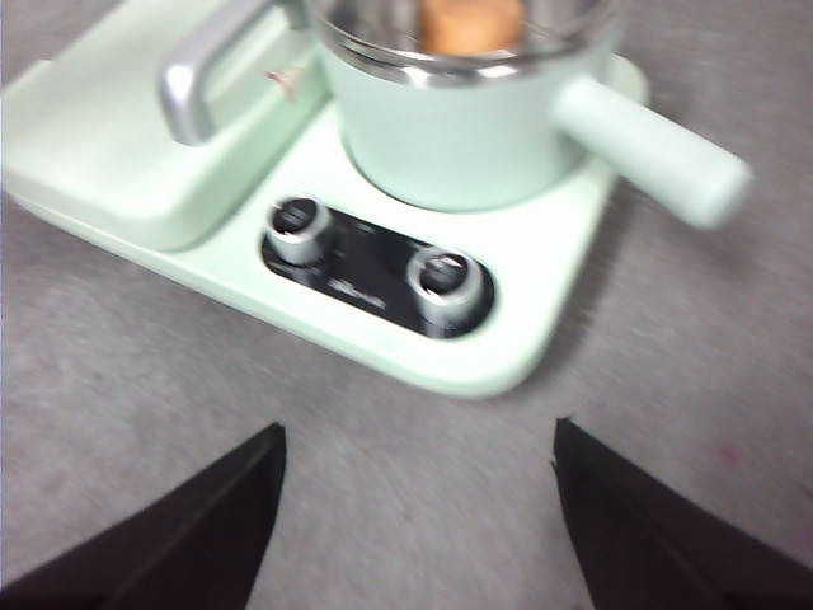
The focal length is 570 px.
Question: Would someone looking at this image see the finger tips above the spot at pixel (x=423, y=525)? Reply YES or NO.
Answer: YES

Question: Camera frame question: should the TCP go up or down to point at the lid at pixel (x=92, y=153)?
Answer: up

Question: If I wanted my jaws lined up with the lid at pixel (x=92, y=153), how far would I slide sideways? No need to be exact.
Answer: 178 millimeters left

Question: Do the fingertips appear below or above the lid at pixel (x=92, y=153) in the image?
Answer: below

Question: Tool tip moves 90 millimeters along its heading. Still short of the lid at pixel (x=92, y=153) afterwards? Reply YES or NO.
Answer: YES

